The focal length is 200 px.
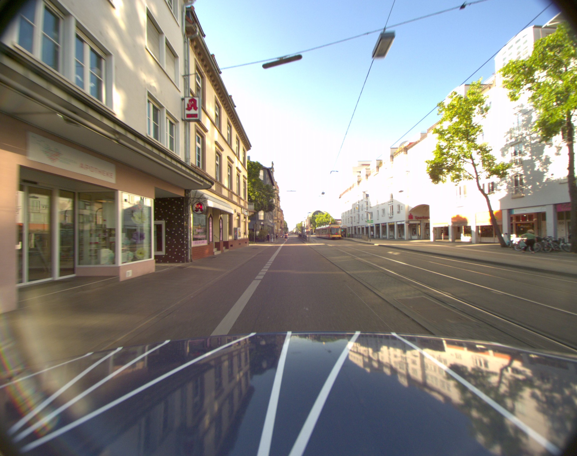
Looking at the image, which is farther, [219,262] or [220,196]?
[220,196]

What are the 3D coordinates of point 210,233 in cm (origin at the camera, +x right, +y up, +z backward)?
(-501, -21, -1279)

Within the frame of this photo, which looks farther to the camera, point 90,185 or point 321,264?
point 321,264

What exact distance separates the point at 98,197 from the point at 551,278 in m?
15.0

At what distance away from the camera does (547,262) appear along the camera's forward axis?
1119cm

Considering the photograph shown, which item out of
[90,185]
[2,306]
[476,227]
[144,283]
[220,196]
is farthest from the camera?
[476,227]

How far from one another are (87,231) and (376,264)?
39.8 ft

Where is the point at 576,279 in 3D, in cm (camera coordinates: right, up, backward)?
(931, -160, -657)

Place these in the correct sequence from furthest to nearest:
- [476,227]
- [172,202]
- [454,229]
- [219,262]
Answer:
[454,229] > [476,227] > [219,262] > [172,202]

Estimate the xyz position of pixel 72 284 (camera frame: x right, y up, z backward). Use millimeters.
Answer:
(-6193, -1533, -5767)

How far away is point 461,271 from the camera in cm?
878

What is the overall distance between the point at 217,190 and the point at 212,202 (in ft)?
11.3

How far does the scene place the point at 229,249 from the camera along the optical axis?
1637cm

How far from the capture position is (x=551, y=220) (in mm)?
16034

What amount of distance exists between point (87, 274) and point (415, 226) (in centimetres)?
4642

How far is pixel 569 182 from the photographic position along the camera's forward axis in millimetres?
12489

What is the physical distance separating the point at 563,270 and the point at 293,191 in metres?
28.3

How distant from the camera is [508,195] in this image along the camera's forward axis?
19.1 m

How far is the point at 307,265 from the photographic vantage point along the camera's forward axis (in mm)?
10465

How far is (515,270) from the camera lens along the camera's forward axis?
8219 mm

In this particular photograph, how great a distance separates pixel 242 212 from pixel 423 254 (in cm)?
1611

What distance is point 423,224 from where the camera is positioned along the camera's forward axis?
3609 cm

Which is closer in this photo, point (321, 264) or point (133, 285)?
point (133, 285)
